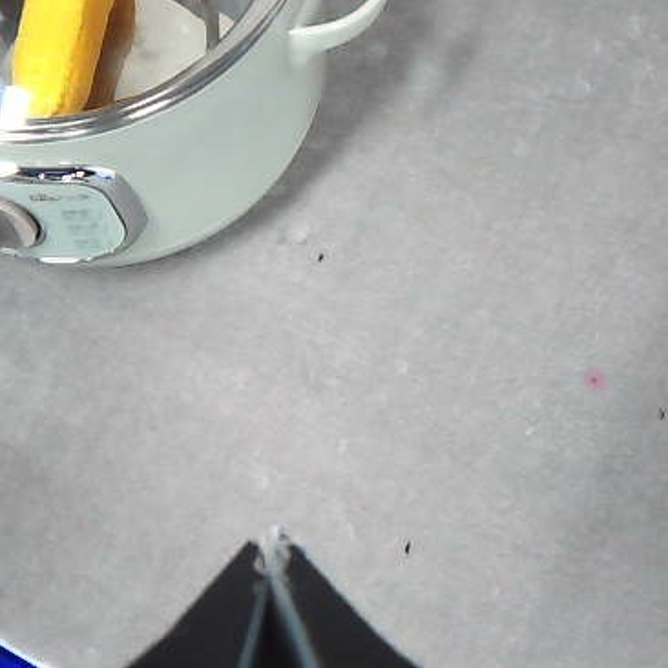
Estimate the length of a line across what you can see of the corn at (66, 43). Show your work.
Real size ≈ 4.0 cm
Endpoints: (17, 33), (101, 51)
Size in pixels = √((101 − 17)² + (51 − 33)²) = 86 px
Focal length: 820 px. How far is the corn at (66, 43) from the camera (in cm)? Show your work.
Distance = focal length × real size / size in pixels = 820 × 4.0 / 86 = 38.1 cm
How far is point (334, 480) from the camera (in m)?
0.426
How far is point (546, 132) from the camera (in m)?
0.475
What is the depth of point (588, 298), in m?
0.447
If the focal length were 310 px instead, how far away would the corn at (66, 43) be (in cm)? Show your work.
Distance = focal length × real size / size in pixels = 310 × 4.0 / 86 = 14.4 cm
